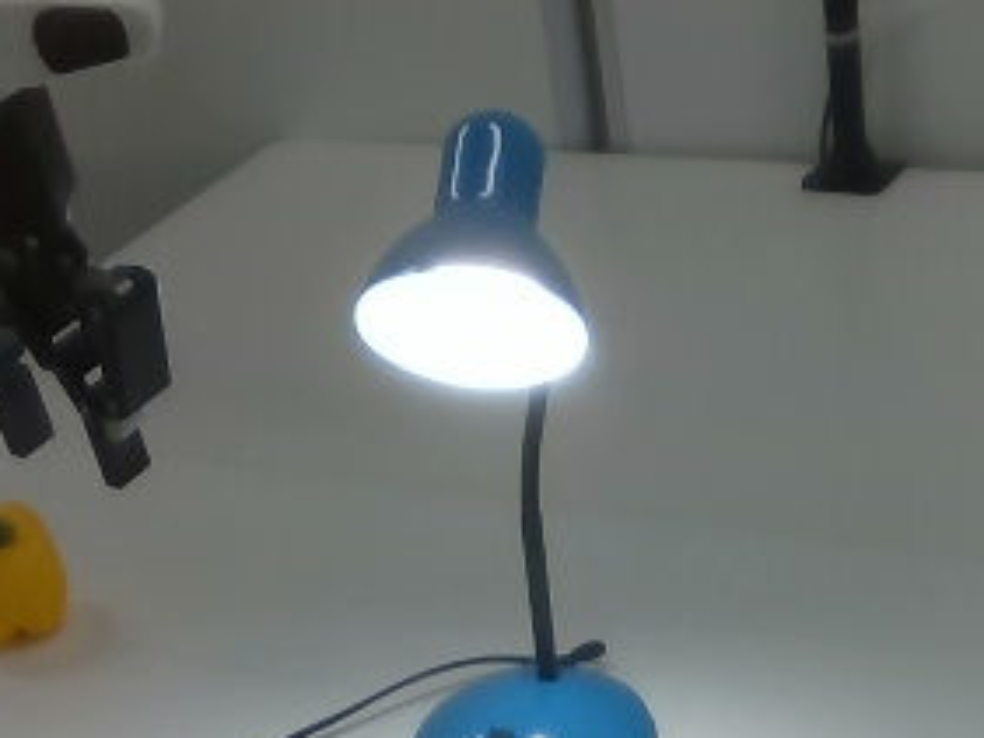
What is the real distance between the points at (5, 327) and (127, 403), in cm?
6.4
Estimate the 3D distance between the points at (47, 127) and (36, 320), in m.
0.077
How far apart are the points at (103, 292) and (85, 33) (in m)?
0.098
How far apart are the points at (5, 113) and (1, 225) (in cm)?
4.2
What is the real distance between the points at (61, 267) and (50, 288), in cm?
0.9
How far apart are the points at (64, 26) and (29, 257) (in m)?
0.096
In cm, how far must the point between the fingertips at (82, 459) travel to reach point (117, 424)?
5.3
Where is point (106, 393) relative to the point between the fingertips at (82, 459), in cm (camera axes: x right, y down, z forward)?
2.6, -2.2, -6.5
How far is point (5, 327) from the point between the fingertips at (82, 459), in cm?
7.6
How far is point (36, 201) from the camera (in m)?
0.811
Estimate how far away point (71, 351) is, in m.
0.853
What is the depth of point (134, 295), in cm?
82.6
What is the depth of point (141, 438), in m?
0.886
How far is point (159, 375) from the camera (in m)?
0.859
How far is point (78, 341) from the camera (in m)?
0.857
